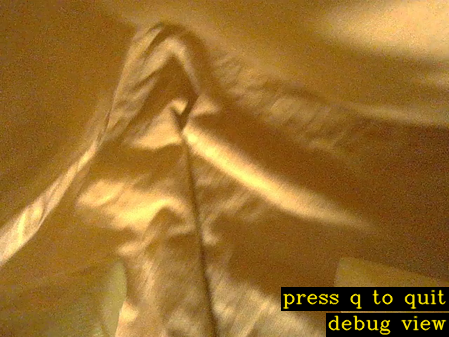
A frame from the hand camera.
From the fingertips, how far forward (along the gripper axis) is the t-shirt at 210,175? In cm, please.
7.5 centimetres
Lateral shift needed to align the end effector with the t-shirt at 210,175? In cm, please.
Left 1.0 centimetres
